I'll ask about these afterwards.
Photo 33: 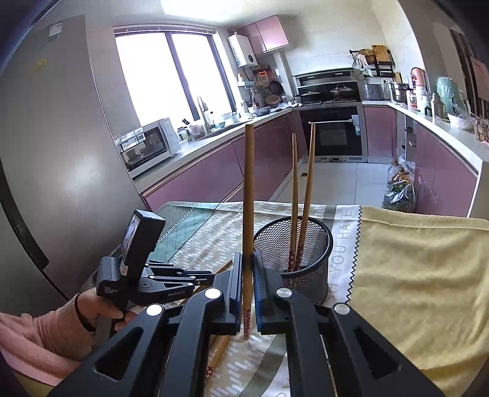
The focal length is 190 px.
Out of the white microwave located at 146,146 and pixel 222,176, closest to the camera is the white microwave located at 146,146.
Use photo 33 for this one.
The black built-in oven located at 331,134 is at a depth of 6.7 feet.
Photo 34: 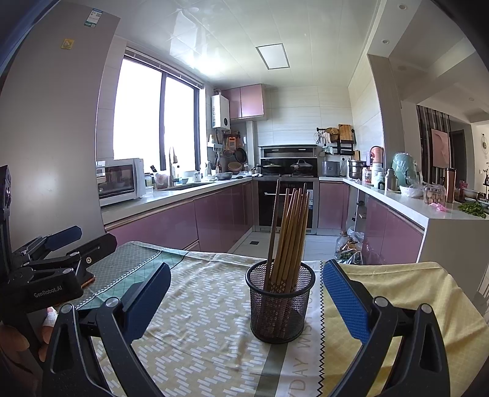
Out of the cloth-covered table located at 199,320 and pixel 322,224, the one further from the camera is pixel 322,224.
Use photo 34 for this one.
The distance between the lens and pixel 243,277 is 1.3 feet.
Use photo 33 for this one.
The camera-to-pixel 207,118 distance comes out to 5.4 feet.
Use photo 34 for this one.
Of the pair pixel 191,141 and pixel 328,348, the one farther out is pixel 191,141.
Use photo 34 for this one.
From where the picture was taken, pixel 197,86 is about 7.1 feet away.
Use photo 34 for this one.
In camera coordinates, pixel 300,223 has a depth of 0.9 feet.
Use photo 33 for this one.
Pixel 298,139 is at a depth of 7.5 feet.
